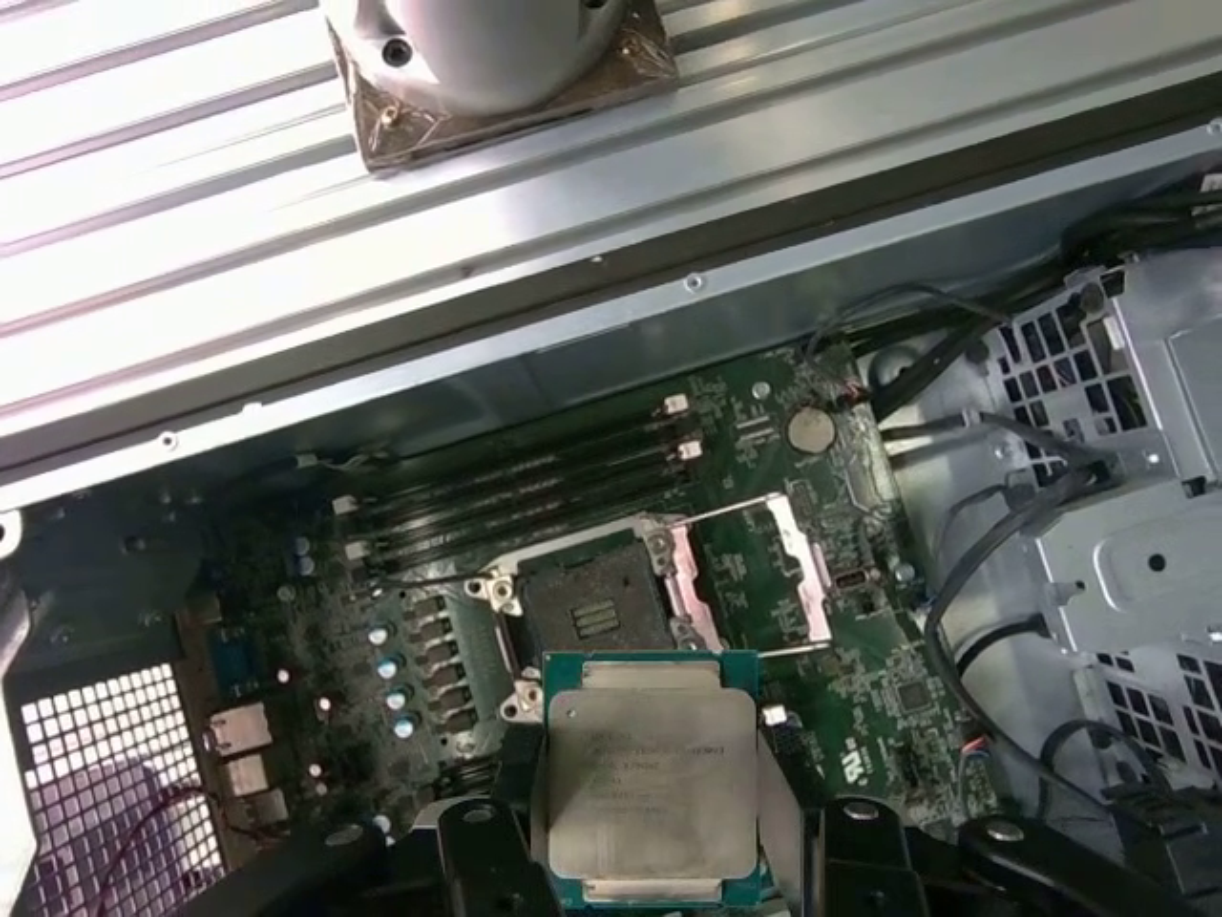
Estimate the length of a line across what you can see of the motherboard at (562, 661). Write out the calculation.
Physical size ≈ 30.2 cm
Edges: (215, 742), (921, 578)
Size in the image = √((921 − 215)² + (742 − 578)²) = 725 px
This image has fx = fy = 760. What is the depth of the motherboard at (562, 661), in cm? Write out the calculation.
Distance = focal length × physical size / size in the image = 760 × 30.2 / 725 = 31.7 cm
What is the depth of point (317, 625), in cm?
33.3
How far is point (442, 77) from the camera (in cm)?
34.2
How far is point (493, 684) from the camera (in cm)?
33.0
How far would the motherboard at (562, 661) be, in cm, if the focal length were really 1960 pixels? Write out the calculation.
Distance = focal length × physical size / size in the image = 1960 × 30.2 / 725 = 81.6 cm
